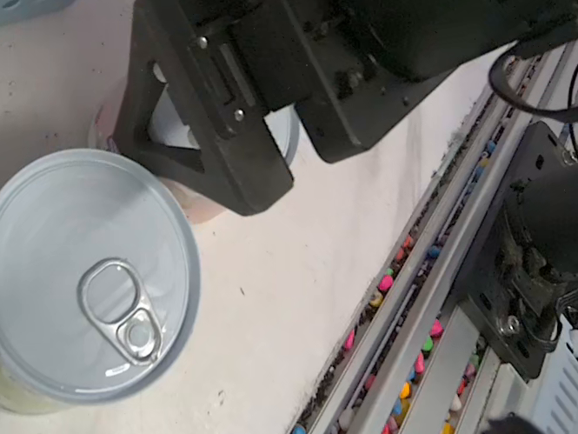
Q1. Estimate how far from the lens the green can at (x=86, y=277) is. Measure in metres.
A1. Roughly 0.182 m.

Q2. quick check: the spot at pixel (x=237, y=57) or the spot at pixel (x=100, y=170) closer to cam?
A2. The spot at pixel (x=237, y=57).

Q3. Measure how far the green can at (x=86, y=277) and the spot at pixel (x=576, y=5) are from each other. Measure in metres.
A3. Roughly 0.151 m.

